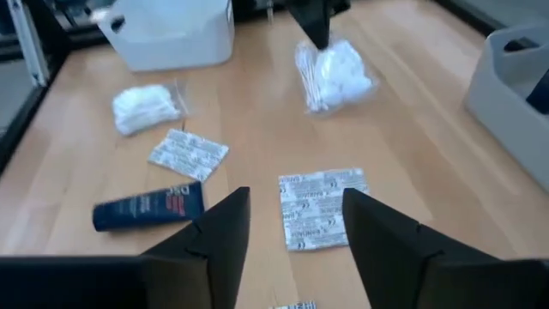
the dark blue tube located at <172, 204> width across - 3.3cm
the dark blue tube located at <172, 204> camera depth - 28.1cm
